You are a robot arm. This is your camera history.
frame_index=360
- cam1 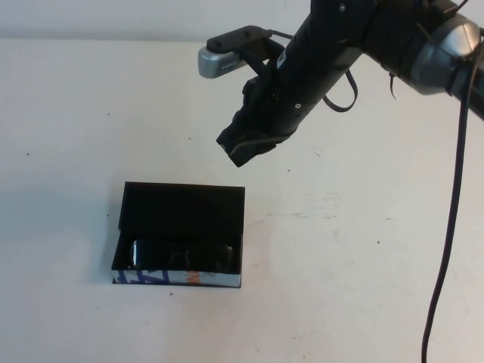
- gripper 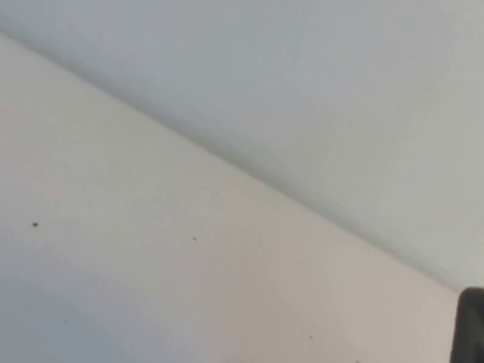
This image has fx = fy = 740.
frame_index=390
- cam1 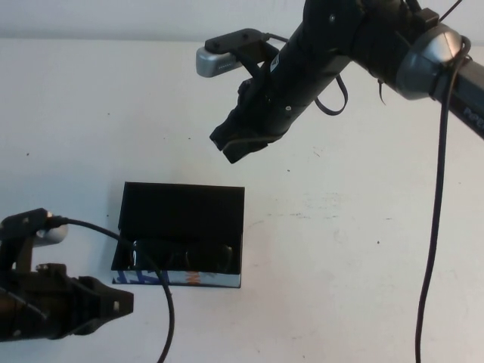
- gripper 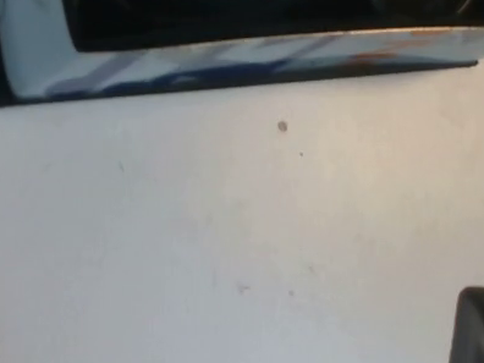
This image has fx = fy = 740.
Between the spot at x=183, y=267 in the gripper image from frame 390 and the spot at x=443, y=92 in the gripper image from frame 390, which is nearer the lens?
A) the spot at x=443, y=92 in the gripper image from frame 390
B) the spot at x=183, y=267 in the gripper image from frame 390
B) the spot at x=183, y=267 in the gripper image from frame 390

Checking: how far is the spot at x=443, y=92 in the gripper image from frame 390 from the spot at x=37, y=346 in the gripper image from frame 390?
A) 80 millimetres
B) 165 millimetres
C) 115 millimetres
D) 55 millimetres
B) 165 millimetres

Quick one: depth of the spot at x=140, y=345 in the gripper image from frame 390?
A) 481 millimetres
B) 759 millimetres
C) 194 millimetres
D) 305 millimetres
C) 194 millimetres

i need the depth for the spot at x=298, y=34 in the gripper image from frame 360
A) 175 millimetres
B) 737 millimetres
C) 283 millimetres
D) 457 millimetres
B) 737 millimetres

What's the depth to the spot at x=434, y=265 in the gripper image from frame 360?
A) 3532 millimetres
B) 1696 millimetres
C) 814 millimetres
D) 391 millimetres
C) 814 millimetres

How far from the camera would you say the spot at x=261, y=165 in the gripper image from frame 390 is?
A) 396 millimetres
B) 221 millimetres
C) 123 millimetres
B) 221 millimetres

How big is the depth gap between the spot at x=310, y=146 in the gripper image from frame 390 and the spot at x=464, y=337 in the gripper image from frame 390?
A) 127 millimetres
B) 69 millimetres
A) 127 millimetres

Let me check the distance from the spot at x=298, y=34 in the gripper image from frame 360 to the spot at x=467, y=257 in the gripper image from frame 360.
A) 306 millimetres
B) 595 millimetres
A) 306 millimetres

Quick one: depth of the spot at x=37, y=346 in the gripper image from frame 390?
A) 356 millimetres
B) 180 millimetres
B) 180 millimetres

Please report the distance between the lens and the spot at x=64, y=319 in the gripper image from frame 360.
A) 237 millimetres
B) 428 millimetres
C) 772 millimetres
B) 428 millimetres

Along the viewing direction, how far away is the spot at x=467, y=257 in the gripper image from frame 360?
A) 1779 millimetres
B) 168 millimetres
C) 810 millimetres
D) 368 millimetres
C) 810 millimetres

